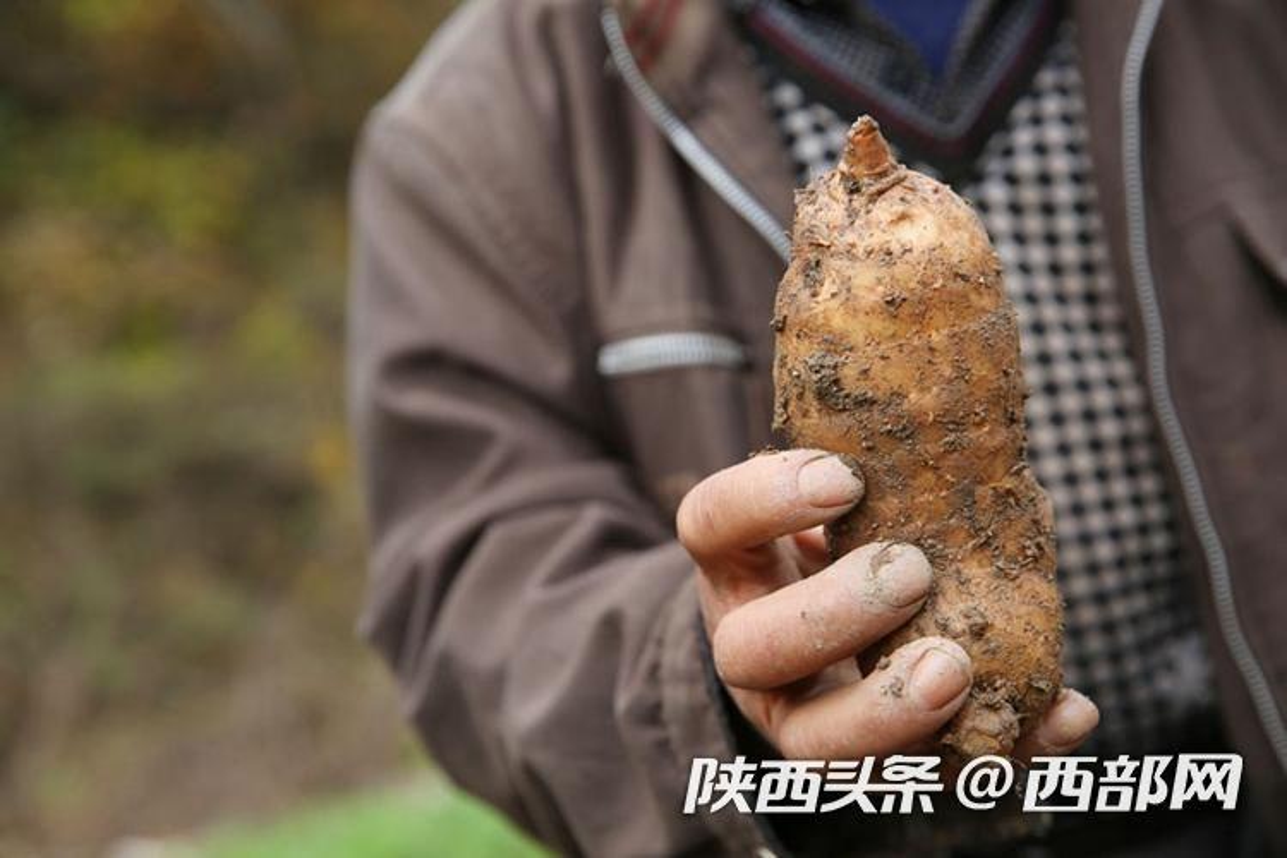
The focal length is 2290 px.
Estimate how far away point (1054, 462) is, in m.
0.781
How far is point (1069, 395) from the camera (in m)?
0.783
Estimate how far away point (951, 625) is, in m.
0.618
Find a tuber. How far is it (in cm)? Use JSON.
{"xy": [924, 421], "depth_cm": 61.9}
